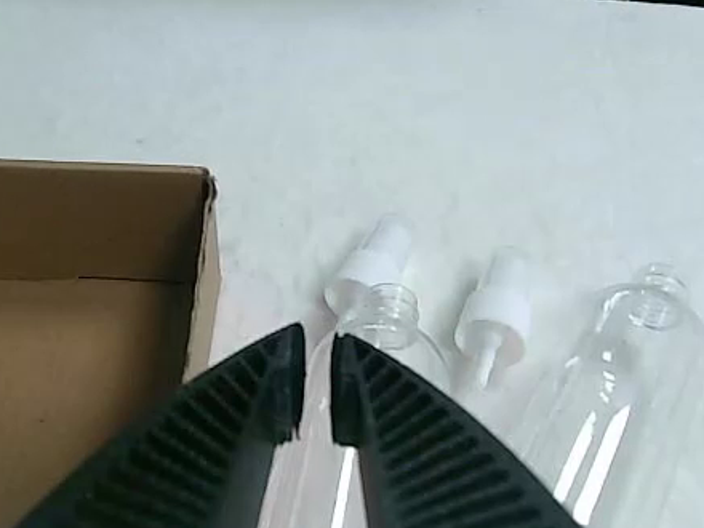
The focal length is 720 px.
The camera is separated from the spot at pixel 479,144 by 36.3 cm.
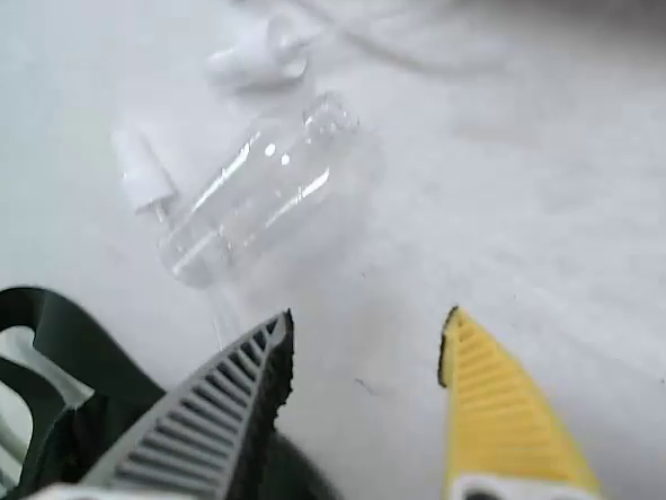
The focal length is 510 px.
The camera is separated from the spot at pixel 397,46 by 19.4 cm.
